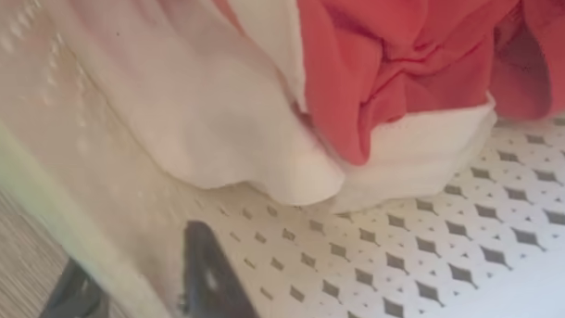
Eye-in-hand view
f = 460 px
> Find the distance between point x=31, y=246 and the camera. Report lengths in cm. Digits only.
22.9
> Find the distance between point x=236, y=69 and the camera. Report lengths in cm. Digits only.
14.6
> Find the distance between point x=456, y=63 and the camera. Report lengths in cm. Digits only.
16.8
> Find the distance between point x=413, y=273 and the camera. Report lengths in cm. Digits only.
16.7
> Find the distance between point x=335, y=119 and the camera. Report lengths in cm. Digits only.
14.5
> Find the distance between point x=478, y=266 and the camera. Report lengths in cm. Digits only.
16.8
